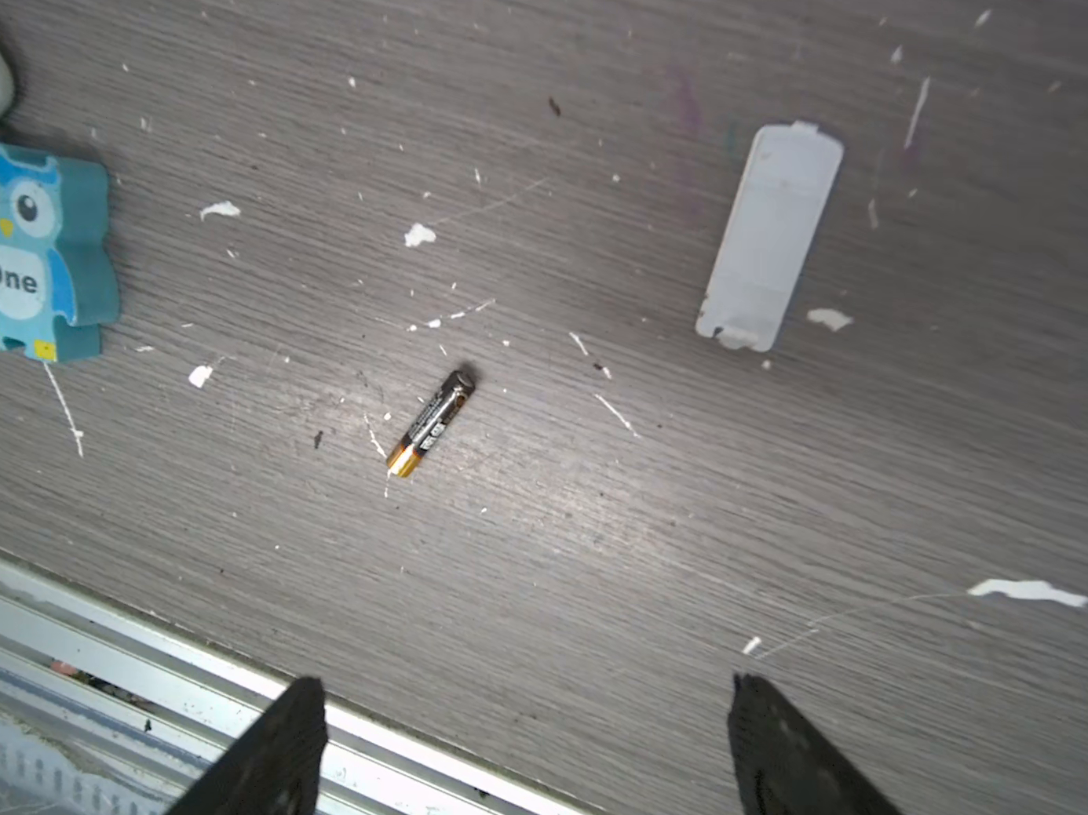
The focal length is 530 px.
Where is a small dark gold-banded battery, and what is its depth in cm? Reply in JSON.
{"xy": [437, 414], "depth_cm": 18.7}
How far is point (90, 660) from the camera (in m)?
0.255
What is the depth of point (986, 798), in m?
0.196
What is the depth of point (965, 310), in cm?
16.0
